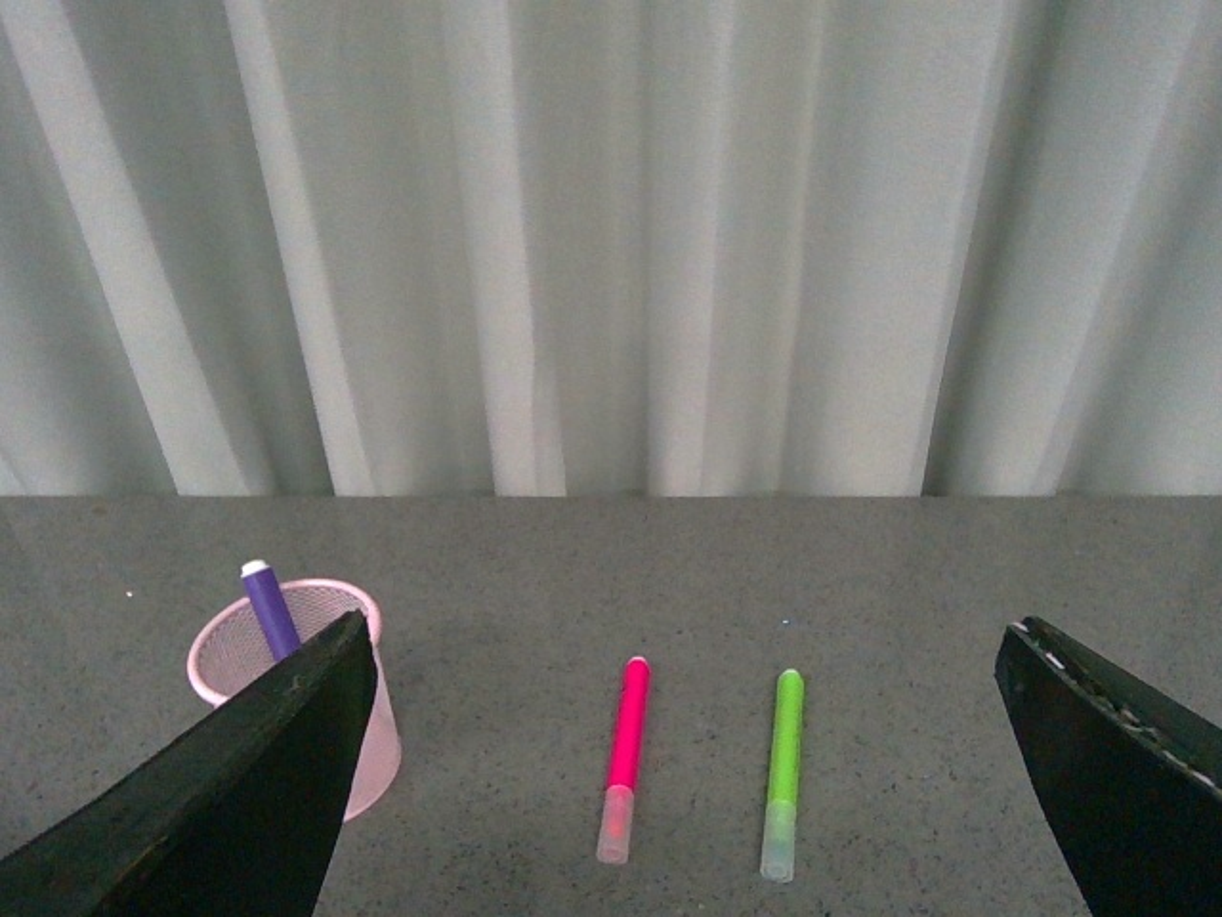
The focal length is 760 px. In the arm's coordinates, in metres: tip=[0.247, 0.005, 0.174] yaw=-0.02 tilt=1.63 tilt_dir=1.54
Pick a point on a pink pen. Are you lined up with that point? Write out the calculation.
Pink pen: at (631, 725)
Going straight down, the gripper lands: below the image
Offset right in the image: about -0.004 m
Offset up in the image: about 0.241 m
Image right, in the arm's axes = (cos(yaw), sin(yaw)) = (cos(-0.02), sin(-0.02)) = (1.000, -0.020)
Image up, in the arm's axes = (-sin(yaw), cos(yaw)) = (0.020, 1.000)
Move = offset right * image right + offset up * image up = -0.004 * (1.000, -0.020) + 0.241 * (0.020, 1.000) = (0.001, 0.241) m
Target = tip + move = (0.247, 0.005) + (0.001, 0.241) = (0.248, 0.246) m
Distance to move = sqrt(0.001^2 + 0.241^2) = 0.241 m
Lined up (within 0.02 m)? 0.241 >= 0.02, so no
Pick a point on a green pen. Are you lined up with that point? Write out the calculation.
Green pen: at (787, 726)
Going straight down, the gripper lands: below the image
Offset right in the image: about 0.085 m
Offset up in the image: about 0.238 m
Image right, in the arm's axes = (cos(yaw), sin(yaw)) = (cos(-0.02), sin(-0.02)) = (1.000, -0.020)
Image up, in the arm's axes = (-sin(yaw), cos(yaw)) = (0.020, 1.000)
Move = offset right * image right + offset up * image up = 0.085 * (1.000, -0.020) + 0.238 * (0.020, 1.000) = (0.090, 0.236) m
Target = tip + move = (0.247, 0.005) + (0.090, 0.236) = (0.337, 0.241) m
Distance to move = sqrt(0.090^2 + 0.236^2) = 0.253 m
Lined up (within 0.02 m)? 0.253 >= 0.02, so no
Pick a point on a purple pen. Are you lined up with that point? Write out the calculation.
Purple pen: at (260, 583)
Going straight down, the gripper lands: below the image
Offset right in the image: about -0.164 m
Offset up in the image: about 0.192 m
Image right, in the arm's axes = (cos(yaw), sin(yaw)) = (cos(-0.02), sin(-0.02)) = (1.000, -0.020)
Image up, in the arm's axes = (-sin(yaw), cos(yaw)) = (0.020, 1.000)
Move = offset right * image right + offset up * image up = -0.164 * (1.000, -0.020) + 0.192 * (0.020, 1.000) = (-0.160, 0.195) m
Target = tip + move = (0.247, 0.005) + (-0.160, 0.195) = (0.087, 0.200) m
Distance to move = sqrt((-0.160)^2 + 0.195^2) = 0.252 m
Lined up (within 0.02 m)? 0.252 >= 0.02, so no
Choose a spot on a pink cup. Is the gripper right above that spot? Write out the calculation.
Pink cup: at (231, 654)
Going straight down, the gripper lands: below the image
Offset right in the image: about -0.206 m
Offset up in the image: about 0.222 m
Image right, in the arm's axes = (cos(yaw), sin(yaw)) = (cos(-0.02), sin(-0.02)) = (1.000, -0.020)
Image up, in the arm's axes = (-sin(yaw), cos(yaw)) = (0.020, 1.000)
Move = offset right * image right + offset up * image up = -0.206 * (1.000, -0.020) + 0.222 * (0.020, 1.000) = (-0.202, 0.226) m
Target = tip + move = (0.247, 0.005) + (-0.202, 0.226) = (0.045, 0.231) m
Distance to move = sqrt((-0.202)^2 + 0.226^2) = 0.303 m
Lined up (within 0.02 m)? 0.303 >= 0.02, so no
